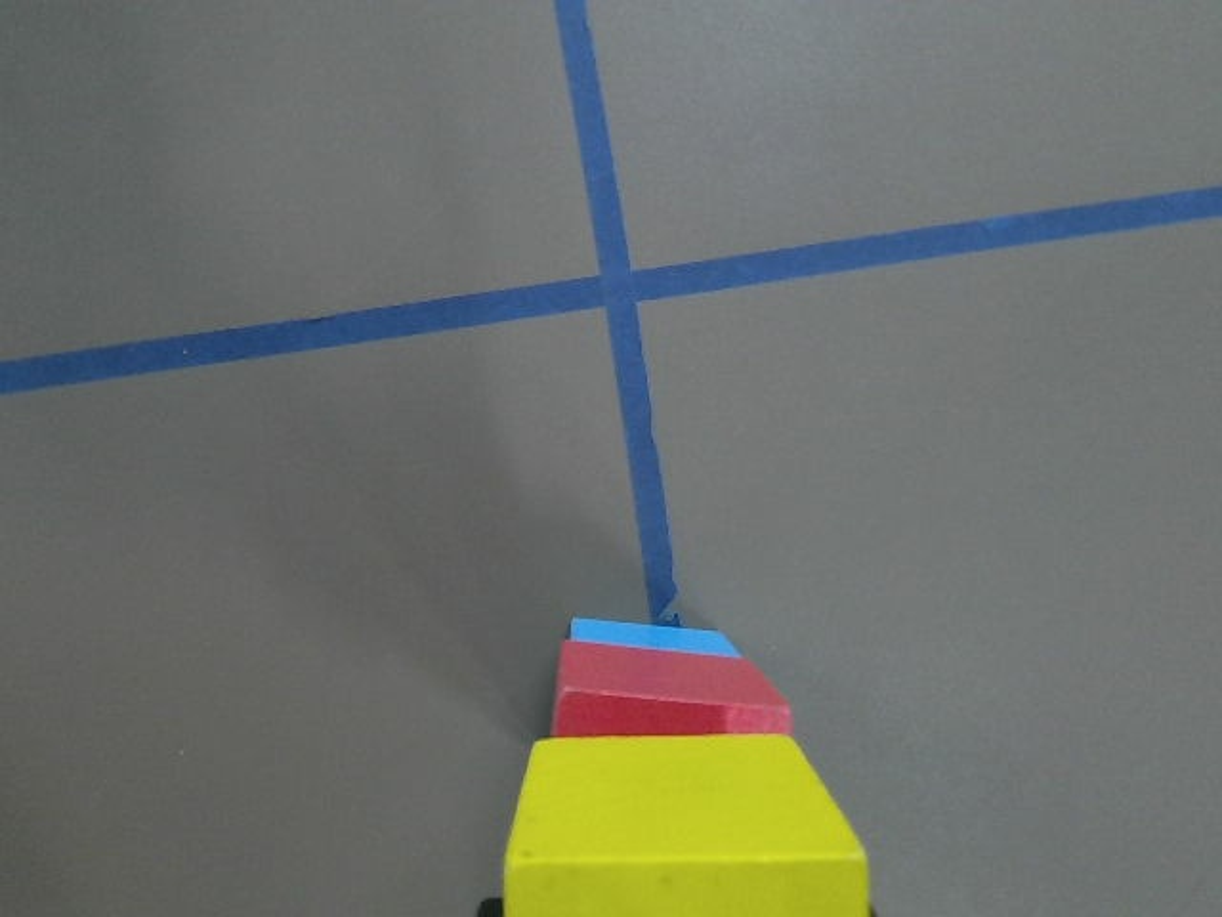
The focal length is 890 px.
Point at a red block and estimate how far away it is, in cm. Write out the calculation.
Pixel: (613, 688)
Edge pixels: (558, 688), (774, 688)
Apparent size = 774 − 558 = 216 px
Real size ≈ 5.2 cm
Distance = focal length × real size / apparent size = 890 × 5.2 / 216 = 21.4 cm
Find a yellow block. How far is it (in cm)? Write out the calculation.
Pixel: (642, 826)
Edge pixels: (514, 826), (848, 826)
Apparent size = 848 − 514 = 334 px
Real size ≈ 5.2 cm
Distance = focal length × real size / apparent size = 890 × 5.2 / 334 = 13.9 cm
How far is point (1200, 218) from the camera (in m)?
0.29
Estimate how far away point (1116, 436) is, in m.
0.29
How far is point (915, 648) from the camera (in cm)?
29.1
